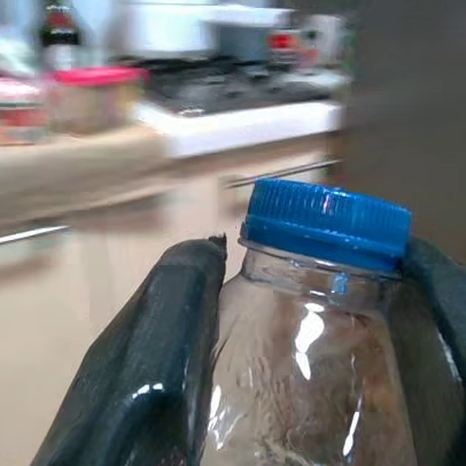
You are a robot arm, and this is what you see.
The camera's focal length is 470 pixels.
At its longest, the blue cap measures roughly 32mm.
The camera sees the bottle at x=307, y=411 at a depth of 88mm.
To grasp the blue cap, the gripper must open about 14mm.
By my estimate, the blue cap is 86mm from the camera.
